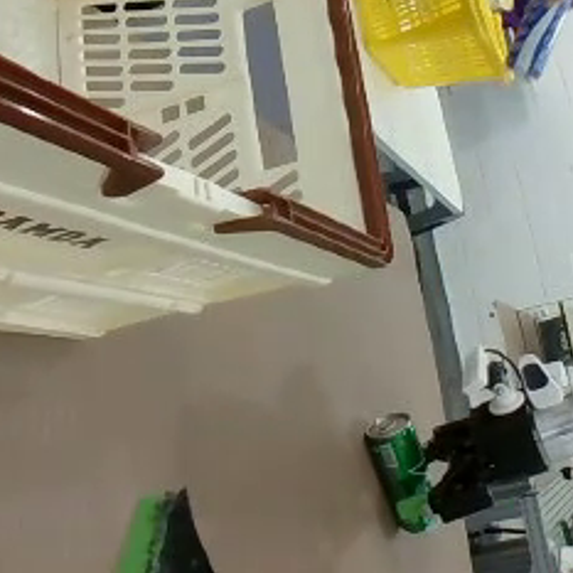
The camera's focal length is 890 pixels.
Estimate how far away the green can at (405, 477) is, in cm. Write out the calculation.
Real size: about 13.4 cm
Endpoints: (383, 416), (425, 529)
Size in the image = sqrt((425 - 383)^2 + (529 - 416)^2) = 121 px
Depth = focal length * real size / size in the image = 890 * 13.4 / 121 = 98.6 cm
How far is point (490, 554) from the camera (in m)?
2.848
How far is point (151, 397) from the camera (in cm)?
58.3
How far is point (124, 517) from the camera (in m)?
0.518
